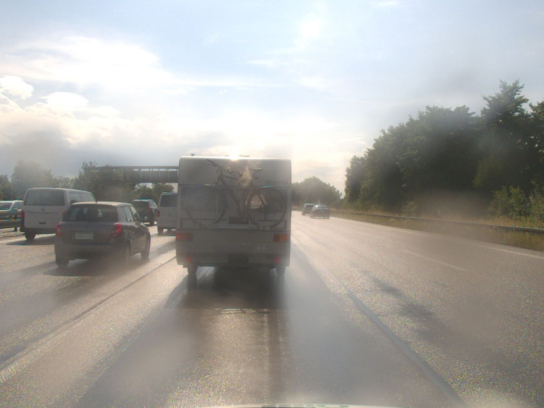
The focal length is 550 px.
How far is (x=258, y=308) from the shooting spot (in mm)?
8080

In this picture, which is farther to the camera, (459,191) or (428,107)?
(428,107)

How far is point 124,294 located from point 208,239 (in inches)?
67.6

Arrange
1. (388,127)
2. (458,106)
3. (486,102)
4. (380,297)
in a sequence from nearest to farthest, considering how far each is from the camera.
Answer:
(380,297)
(486,102)
(458,106)
(388,127)

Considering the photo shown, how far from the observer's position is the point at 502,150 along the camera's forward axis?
37725 millimetres

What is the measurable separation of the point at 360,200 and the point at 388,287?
62764mm

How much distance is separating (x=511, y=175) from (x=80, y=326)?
33.2 meters

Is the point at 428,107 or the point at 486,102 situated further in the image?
the point at 428,107

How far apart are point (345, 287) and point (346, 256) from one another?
6.17 m

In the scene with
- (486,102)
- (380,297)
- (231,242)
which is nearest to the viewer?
(380,297)

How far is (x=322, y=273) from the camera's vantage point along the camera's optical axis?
39.9 feet

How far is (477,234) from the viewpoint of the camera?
26.6 meters

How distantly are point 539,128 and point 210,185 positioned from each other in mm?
34206

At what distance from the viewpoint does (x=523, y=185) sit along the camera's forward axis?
3454 centimetres

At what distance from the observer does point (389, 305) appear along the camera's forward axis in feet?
27.5

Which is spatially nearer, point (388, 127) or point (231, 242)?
point (231, 242)

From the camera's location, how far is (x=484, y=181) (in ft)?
114

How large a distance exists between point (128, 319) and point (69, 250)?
5.40 metres

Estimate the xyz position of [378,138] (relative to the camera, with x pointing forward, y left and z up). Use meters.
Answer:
(62.86, -12.23, 7.17)

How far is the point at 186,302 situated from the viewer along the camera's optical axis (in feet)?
28.1

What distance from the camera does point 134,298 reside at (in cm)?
874

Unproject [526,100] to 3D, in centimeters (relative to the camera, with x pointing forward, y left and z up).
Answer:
(3916, -1820, 704)

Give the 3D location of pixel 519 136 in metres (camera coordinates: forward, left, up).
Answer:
(37.25, -16.83, 4.39)
